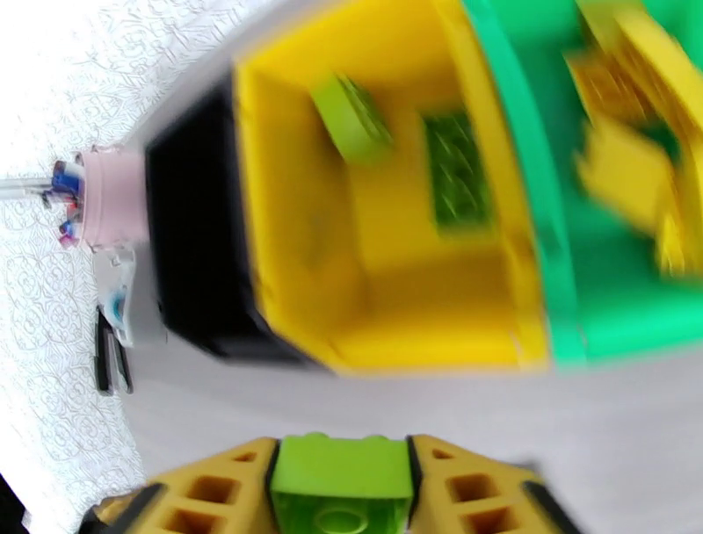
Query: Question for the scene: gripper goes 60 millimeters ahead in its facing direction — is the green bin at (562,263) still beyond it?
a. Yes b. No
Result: b.
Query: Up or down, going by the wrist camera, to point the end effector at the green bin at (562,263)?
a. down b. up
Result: b.
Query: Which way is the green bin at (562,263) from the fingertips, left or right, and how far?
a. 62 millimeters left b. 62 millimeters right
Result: b.
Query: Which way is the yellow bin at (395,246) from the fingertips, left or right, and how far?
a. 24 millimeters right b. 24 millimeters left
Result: a.
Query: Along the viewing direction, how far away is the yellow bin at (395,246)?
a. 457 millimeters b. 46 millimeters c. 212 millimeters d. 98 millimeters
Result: c.
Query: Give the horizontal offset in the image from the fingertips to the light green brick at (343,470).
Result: 4 millimeters left.
